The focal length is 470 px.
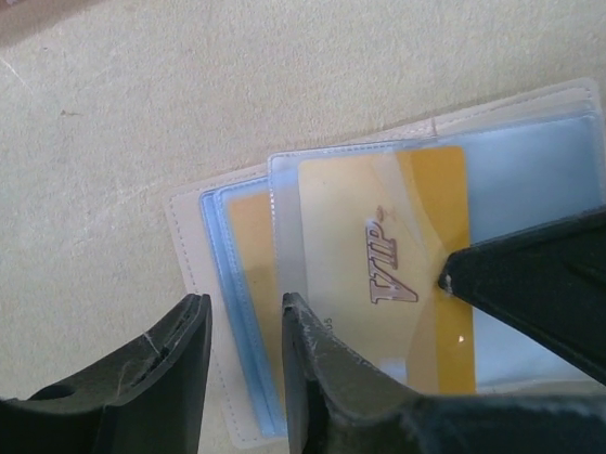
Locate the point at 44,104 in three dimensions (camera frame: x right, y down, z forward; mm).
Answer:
(-95, -45, 164)

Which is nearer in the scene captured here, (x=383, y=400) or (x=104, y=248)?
(x=383, y=400)

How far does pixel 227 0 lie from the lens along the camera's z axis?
0.537ft

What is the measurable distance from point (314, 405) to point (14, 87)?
0.540ft

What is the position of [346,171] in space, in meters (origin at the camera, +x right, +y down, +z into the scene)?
(0.015, -0.019, 0.165)

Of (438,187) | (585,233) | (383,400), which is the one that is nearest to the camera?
(383,400)

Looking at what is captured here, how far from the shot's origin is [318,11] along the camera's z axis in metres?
0.17

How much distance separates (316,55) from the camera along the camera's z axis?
0.17 m

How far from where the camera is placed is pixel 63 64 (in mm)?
162

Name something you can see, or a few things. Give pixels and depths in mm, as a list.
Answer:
- gold credit card (377, 233): 165 mm
- card holder (530, 167): 175 mm

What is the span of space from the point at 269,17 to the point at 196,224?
0.08 m

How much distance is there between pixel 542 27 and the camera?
171 mm

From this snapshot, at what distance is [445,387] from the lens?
0.563 ft

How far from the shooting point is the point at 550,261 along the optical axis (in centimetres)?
13.6

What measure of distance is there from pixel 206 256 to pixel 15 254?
73 mm

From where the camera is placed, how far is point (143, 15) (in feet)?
0.53

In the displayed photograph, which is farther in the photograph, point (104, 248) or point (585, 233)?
point (104, 248)

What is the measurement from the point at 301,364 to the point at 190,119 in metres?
0.11
